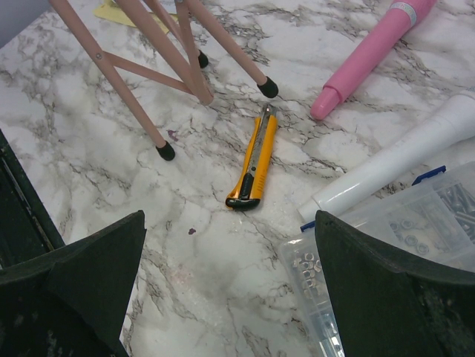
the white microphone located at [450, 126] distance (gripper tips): 0.261 metres
